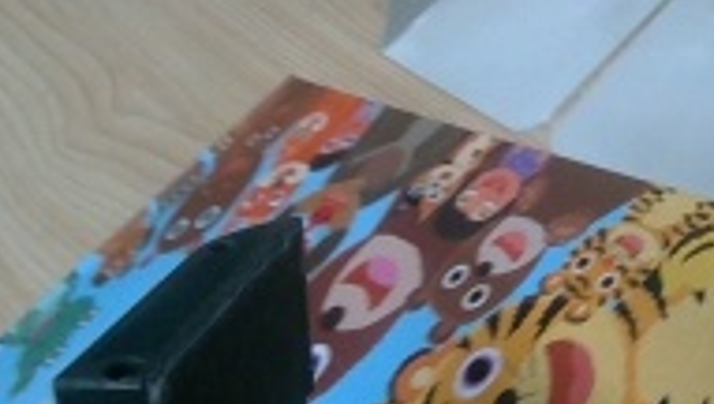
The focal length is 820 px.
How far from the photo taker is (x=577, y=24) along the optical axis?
290mm

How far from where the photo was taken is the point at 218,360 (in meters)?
0.080

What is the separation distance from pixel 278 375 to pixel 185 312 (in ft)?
0.058

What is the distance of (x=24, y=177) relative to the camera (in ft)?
1.286

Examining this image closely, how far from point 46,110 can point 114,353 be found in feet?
1.206

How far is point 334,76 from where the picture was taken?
33.6cm

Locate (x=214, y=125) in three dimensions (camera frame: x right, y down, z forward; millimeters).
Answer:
(-56, -31, 353)

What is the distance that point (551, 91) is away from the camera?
27.7 centimetres

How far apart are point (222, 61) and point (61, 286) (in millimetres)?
118

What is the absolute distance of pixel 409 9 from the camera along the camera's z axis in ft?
1.072

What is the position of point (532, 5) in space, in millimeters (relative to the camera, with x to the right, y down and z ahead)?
(67, -75, 307)

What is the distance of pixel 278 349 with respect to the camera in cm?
9.4

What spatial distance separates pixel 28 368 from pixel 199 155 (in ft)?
0.312

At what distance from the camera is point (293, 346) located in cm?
9.8

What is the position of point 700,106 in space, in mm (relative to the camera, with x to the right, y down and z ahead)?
(109, -31, 244)

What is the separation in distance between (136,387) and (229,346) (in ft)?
0.047

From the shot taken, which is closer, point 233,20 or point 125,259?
point 125,259

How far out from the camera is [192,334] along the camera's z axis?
0.076m

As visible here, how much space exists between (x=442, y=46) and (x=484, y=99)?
0.119 feet
